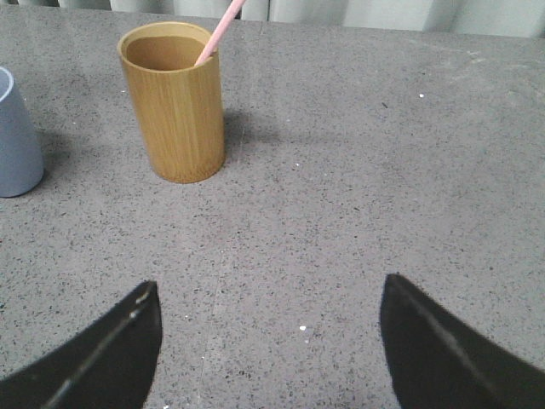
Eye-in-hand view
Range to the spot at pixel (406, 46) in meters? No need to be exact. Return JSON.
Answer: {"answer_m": 0.61}
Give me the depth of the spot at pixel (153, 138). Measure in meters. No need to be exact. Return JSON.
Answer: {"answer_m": 0.38}
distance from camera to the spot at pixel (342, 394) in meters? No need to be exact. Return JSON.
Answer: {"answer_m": 0.30}
